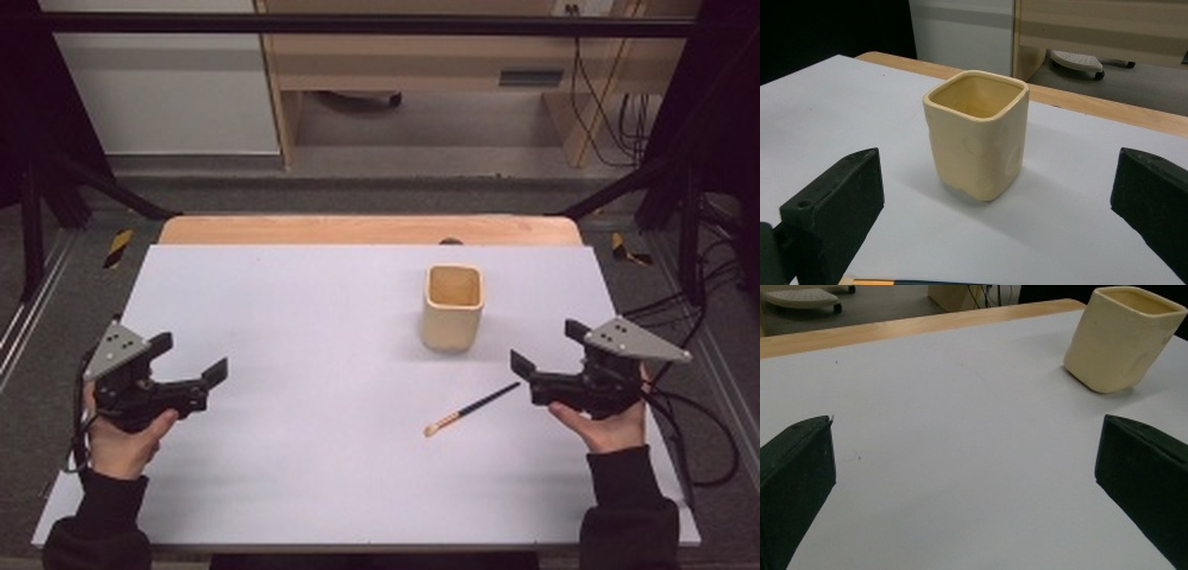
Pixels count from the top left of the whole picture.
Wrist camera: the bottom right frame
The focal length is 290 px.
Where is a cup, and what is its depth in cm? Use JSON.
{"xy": [1123, 337], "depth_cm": 31.1}
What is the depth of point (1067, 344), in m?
0.464
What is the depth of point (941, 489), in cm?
24.0
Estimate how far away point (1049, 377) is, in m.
0.385
